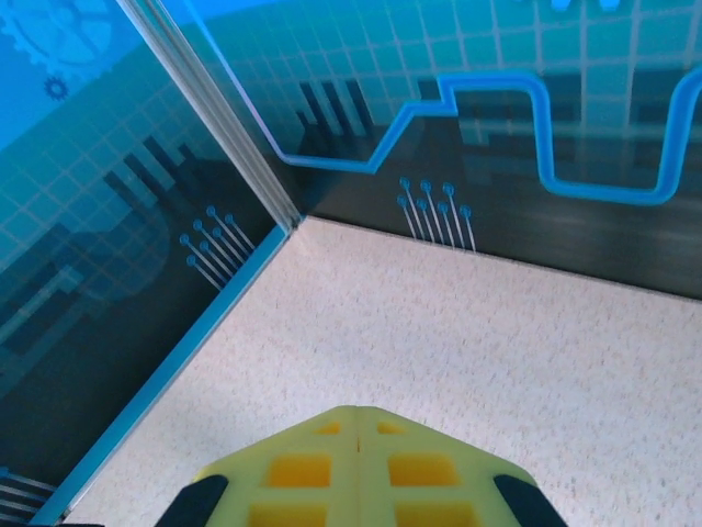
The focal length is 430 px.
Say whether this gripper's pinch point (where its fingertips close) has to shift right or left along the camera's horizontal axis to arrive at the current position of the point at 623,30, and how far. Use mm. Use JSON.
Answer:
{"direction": "right", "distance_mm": 217}

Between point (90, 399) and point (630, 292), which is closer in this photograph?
point (630, 292)

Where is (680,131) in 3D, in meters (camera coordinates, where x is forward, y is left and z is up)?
(0.375, -0.290, 0.121)

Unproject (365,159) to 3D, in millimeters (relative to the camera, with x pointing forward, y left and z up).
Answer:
(660, -20, 166)

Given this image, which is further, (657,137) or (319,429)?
(657,137)

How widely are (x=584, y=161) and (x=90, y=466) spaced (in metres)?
0.855

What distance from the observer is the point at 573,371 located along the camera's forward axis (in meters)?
0.506

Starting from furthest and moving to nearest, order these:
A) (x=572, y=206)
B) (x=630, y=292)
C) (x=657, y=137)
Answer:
(x=630, y=292)
(x=572, y=206)
(x=657, y=137)

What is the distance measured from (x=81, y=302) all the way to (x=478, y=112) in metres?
0.648

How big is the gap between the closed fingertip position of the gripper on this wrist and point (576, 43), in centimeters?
40.7

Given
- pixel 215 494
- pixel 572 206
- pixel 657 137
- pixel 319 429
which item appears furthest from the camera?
pixel 572 206

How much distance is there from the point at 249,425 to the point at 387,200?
0.410 meters

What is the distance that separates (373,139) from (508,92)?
8.57 inches

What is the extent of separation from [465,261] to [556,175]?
0.218m

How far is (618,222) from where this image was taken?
0.485 metres

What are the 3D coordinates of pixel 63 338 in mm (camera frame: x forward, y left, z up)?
(669, 456, -111)

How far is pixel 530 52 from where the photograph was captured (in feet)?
1.298

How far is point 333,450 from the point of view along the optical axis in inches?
2.77

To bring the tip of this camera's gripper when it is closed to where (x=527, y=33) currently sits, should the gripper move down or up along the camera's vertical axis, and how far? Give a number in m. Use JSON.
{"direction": "up", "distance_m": 0.247}

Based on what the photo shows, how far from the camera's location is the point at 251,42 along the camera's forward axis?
1.959ft

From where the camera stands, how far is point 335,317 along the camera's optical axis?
700mm

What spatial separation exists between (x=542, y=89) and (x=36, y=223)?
675mm

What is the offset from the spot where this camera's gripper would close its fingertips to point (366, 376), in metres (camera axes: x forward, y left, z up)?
(0.517, -0.019, -0.119)

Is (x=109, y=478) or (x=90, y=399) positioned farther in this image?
(x=90, y=399)

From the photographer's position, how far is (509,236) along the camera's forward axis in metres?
0.608

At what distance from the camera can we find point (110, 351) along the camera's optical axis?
28.68 inches

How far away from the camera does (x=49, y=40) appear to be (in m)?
0.572
